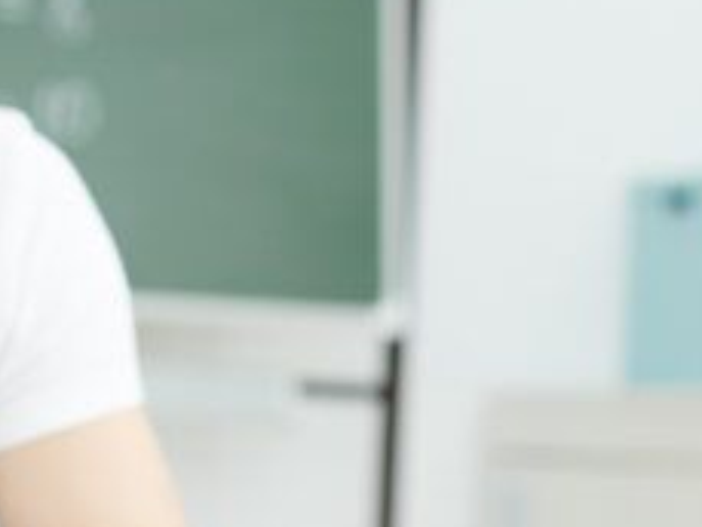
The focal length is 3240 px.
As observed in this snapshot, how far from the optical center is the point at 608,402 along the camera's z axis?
11.5 feet

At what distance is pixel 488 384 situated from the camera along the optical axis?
3.75m

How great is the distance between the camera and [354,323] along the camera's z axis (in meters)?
3.37

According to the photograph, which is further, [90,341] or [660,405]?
[660,405]

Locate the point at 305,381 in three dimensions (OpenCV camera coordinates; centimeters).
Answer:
(-5, 13, 360)

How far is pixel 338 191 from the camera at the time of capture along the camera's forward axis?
3362mm

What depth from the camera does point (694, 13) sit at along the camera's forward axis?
12.5 feet

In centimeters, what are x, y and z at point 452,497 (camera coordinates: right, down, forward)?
(12, 27, 373)

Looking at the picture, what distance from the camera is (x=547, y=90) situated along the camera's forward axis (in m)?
3.75

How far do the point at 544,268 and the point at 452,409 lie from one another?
0.20 meters

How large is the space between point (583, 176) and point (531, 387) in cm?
26

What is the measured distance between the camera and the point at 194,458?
3.56 metres

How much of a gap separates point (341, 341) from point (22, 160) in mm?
1822

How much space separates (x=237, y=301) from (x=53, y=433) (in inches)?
59.7

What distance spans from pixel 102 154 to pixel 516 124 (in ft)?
2.13

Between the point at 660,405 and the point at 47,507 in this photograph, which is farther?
the point at 660,405

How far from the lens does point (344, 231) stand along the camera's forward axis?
3.37 meters

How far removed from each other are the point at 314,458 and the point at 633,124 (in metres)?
0.56

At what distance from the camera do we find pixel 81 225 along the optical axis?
72.6 inches

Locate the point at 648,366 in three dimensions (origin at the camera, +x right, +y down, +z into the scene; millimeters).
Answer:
(342, 118, 3721)

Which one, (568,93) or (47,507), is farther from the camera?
(568,93)
